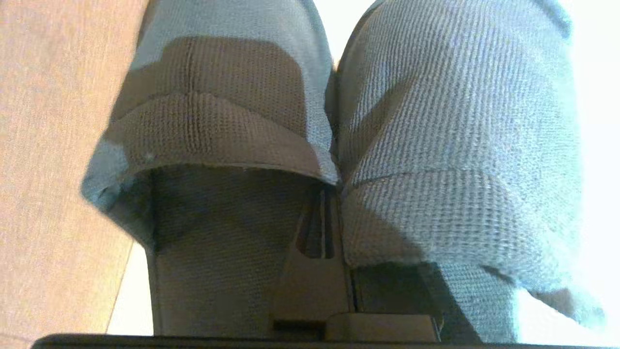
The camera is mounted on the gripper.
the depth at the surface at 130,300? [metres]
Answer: It's roughly 0.389 metres from the lens.
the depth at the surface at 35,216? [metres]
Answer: It's roughly 0.362 metres from the lens.
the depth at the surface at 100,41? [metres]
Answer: It's roughly 0.344 metres from the lens.
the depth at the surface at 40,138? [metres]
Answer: It's roughly 0.352 metres from the lens.
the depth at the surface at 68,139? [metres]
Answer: It's roughly 0.355 metres from the lens.
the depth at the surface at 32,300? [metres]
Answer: It's roughly 0.374 metres from the lens.
